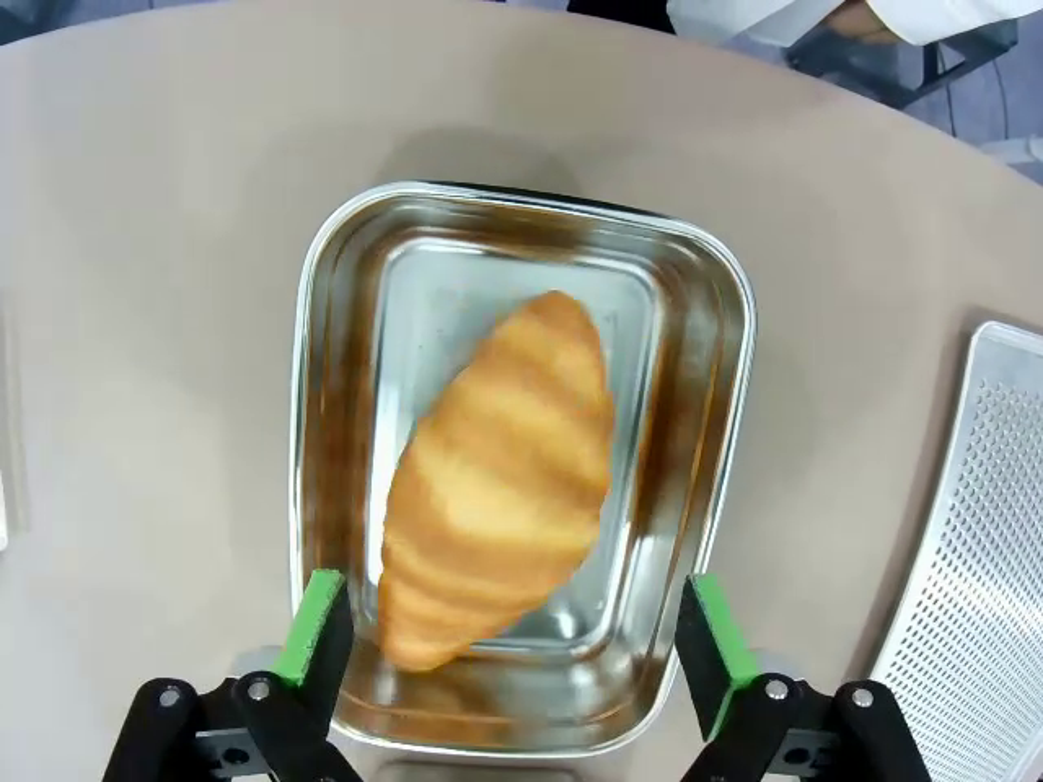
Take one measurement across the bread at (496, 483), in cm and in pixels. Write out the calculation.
Physical size ≈ 6.3 cm
Opposite edges: (400, 460), (598, 509)
Size in pixels = √((598 − 400)² + (509 − 460)²) = 204 px
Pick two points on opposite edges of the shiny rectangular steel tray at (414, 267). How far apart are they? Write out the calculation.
Physical size ≈ 12.8 cm
Opposite edges: (293, 450), (720, 498)
Size in pixels = √((720 − 293)² + (498 − 450)²) = 430 px
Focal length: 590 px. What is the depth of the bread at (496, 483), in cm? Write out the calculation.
Depth = focal length × physical size ÷ size in pixels = 590 × 6.3 ÷ 204 = 18.2 cm
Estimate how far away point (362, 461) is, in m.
0.212
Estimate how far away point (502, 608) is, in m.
0.186
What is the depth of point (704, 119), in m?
0.192
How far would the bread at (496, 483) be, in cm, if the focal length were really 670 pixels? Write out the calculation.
Depth = focal length × physical size ÷ size in pixels = 670 × 6.3 ÷ 204 = 20.7 cm
